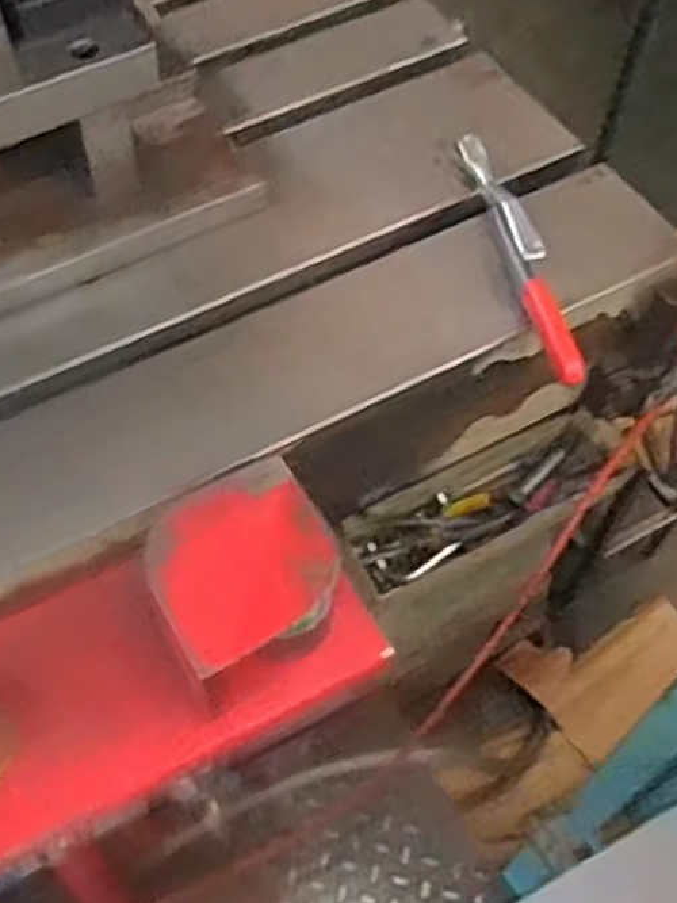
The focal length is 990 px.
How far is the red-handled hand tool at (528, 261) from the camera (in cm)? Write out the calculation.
Edges: (469, 134), (580, 385)
Physical size across the view: about 21.0 cm
Size in pixels = sqrt((580 - 469)^2 + (385 - 134)^2) = 274 px
Distance from the camera = focal length * physical size / size in pixels = 990 * 21.0 / 274 = 75.9 cm
